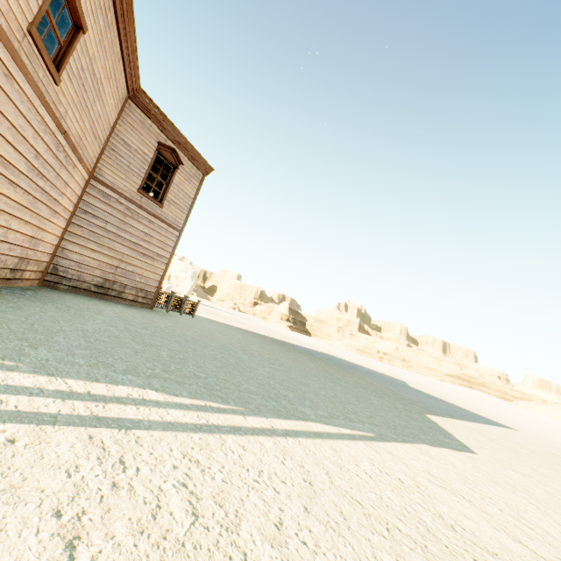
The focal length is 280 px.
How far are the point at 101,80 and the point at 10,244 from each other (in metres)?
4.52

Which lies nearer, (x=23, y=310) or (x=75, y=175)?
(x=23, y=310)

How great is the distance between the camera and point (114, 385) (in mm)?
3074

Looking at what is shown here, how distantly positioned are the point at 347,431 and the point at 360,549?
8.31 feet

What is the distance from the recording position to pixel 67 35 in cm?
522

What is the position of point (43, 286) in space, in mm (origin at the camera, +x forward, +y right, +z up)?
(8367, -7073, -170)

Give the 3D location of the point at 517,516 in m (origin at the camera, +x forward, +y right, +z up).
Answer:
(3.21, 2.72, -2.71)

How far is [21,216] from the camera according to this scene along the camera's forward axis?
596 cm

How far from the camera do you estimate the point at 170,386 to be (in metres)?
3.63

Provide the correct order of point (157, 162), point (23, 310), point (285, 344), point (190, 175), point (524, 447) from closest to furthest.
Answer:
point (23, 310) < point (524, 447) < point (157, 162) < point (190, 175) < point (285, 344)

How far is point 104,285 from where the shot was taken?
1009 centimetres

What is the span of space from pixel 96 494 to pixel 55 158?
24.4 feet

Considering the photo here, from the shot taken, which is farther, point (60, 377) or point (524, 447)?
point (524, 447)

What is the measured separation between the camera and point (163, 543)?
139 cm

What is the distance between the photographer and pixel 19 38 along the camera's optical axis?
4.10 meters

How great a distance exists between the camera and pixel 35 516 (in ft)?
4.30

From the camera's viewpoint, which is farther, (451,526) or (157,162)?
(157,162)

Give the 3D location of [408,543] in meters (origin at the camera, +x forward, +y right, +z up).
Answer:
(2.04, 0.93, -1.92)

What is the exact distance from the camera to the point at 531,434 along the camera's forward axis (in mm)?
14312

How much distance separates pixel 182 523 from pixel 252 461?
38.5 inches

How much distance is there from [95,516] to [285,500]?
4.08ft

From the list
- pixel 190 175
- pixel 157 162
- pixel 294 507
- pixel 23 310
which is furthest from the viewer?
pixel 190 175

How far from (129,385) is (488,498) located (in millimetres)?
4579
